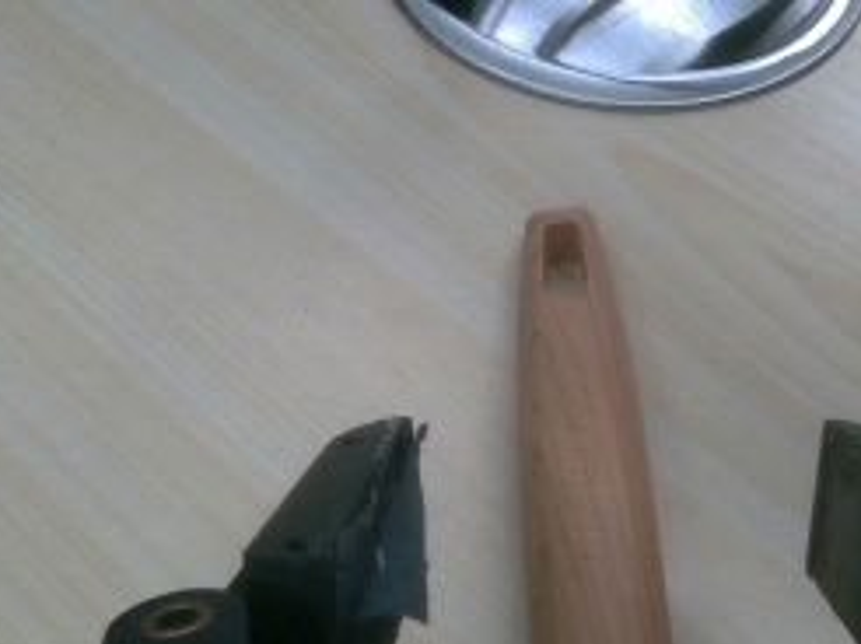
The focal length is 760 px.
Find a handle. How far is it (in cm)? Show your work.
Location: (600, 614)
Edges: (525, 523), (654, 510)
Size in the image = sqrt((654 - 525)^2 + (523 - 510)^2) = 130 px
Physical size: about 2.2 cm
Distance from the camera = focal length * physical size / size in the image = 760 * 2.2 / 130 = 12.9 cm
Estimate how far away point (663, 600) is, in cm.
12.6
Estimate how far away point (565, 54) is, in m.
0.20
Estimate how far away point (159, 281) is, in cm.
17.1
